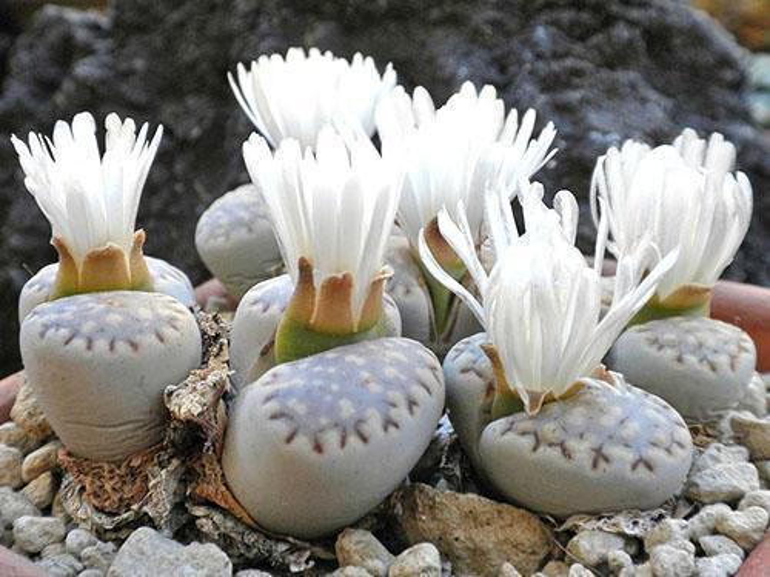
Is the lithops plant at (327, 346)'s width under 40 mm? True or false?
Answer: true
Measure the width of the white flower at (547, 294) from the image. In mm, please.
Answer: roughly 25 mm
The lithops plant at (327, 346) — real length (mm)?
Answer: roughly 49 mm
